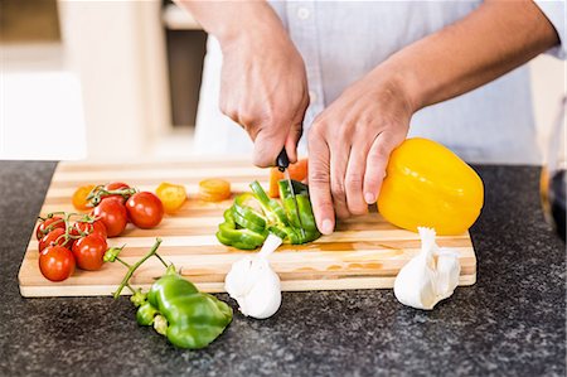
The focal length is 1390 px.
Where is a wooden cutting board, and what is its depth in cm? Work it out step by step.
Position in the image: (208, 257)
Opposite edges: (34, 235), (473, 257)
Size in the image = √((473 − 34)² + (257 − 235)²) = 440 px
Real size ≈ 38.8 cm
Depth = focal length × real size / size in the image = 1390 × 38.8 / 440 = 122.6 cm
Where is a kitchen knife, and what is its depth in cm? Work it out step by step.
Position in the image: (286, 175)
Opposite edges: (281, 150), (304, 237)
Size in the image = √((304 − 281)² + (237 − 150)²) = 90 px
Real size ≈ 8.3 cm
Depth = focal length × real size / size in the image = 1390 × 8.3 / 90 = 128.2 cm
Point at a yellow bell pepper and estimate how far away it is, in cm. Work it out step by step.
Position in the image: (430, 189)
Opposite edges: (387, 169), (479, 211)
Size in the image = √((479 − 387)² + (211 − 169)²) = 101 px
Real size ≈ 9.1 cm
Depth = focal length × real size / size in the image = 1390 × 9.1 / 101 = 125.2 cm
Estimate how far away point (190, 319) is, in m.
1.093
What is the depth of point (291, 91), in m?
1.314
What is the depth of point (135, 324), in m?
1.136
